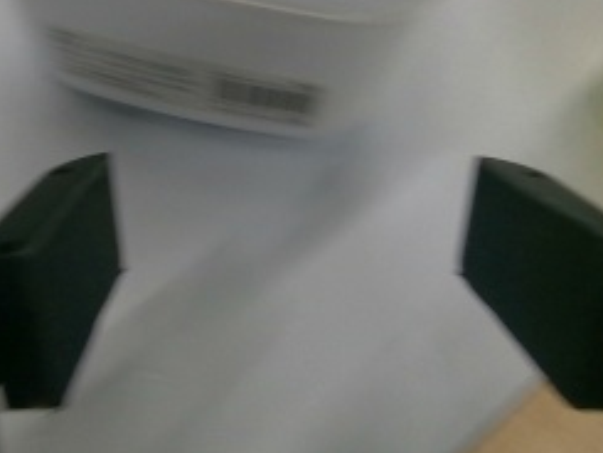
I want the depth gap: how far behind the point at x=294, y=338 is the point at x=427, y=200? 2.4 cm
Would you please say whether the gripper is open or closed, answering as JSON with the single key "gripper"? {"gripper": "open"}
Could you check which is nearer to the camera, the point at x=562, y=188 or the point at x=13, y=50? the point at x=562, y=188
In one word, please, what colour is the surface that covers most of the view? White
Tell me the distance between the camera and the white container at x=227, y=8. 10.5 cm
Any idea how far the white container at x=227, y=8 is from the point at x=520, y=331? 8.1 cm
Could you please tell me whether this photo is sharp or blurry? The photo is quite blurry, with soft edges and no fine detail.
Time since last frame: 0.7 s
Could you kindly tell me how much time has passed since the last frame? It has been 0.7 seconds since the last frame.
